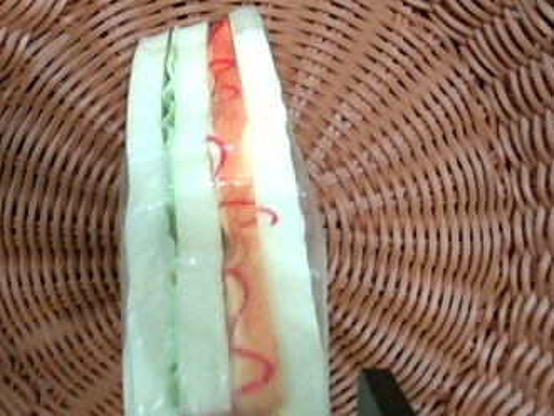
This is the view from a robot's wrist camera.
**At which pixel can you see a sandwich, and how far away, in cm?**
(217, 227), 18 cm

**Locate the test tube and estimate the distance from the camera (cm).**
I can't answer that: there isn't a test tube in the photo.

